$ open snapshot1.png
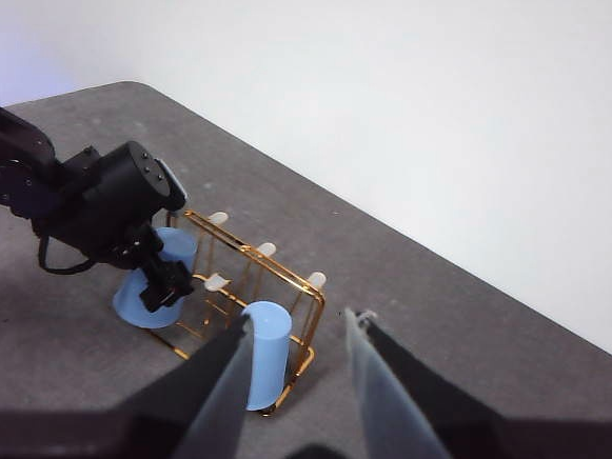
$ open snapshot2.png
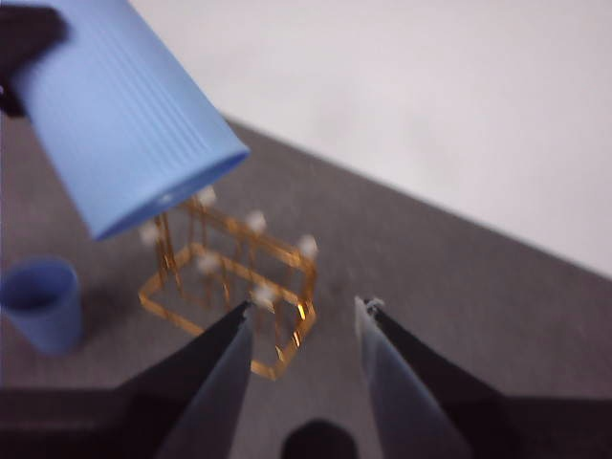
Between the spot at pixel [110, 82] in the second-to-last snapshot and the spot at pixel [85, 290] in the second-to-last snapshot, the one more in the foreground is the spot at pixel [85, 290] in the second-to-last snapshot.
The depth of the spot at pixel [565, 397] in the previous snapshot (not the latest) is 0.73 meters.
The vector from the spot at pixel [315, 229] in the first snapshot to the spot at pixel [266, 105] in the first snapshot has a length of 0.29 meters.
